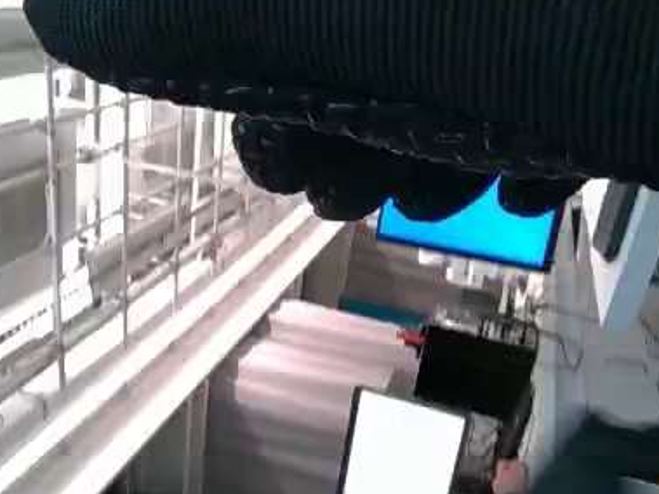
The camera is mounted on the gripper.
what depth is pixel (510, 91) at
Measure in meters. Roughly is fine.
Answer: 0.07 meters
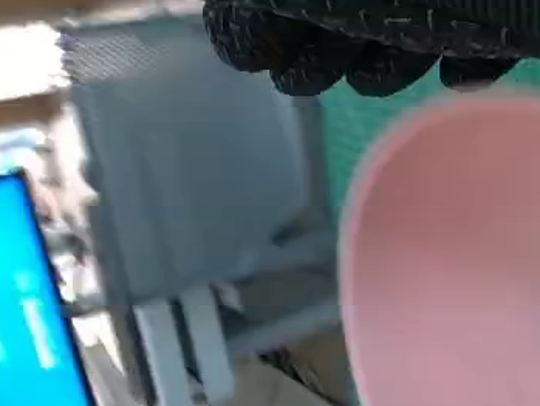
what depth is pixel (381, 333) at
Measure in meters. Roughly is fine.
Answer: 0.19 meters
